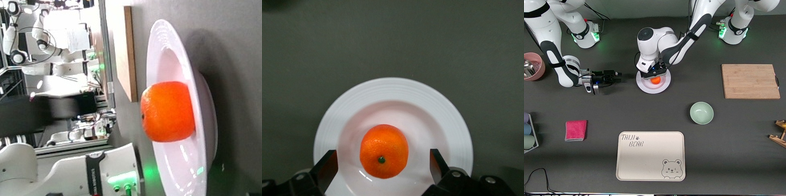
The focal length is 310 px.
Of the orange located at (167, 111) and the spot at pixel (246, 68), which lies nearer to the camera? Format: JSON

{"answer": "spot at pixel (246, 68)"}

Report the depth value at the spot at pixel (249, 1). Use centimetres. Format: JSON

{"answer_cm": 20.6}

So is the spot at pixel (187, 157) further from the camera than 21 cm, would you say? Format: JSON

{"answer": true}

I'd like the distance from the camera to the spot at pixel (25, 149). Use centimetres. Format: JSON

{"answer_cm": 94.5}

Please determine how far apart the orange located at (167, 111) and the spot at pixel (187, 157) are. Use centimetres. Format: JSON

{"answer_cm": 7.6}

